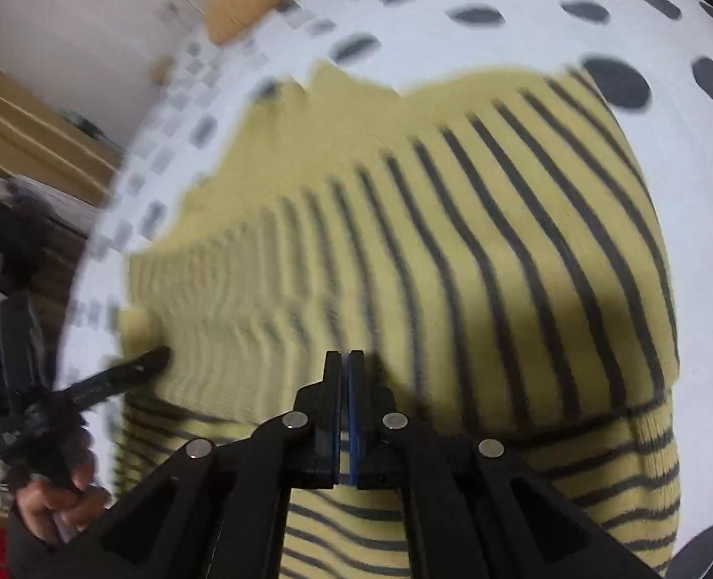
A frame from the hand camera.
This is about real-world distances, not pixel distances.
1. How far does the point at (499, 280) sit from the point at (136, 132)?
2.406 m
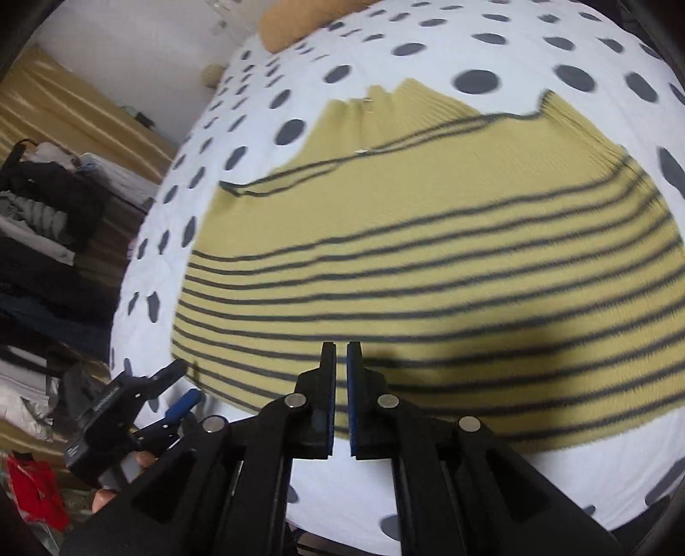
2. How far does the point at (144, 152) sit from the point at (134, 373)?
1.866 m
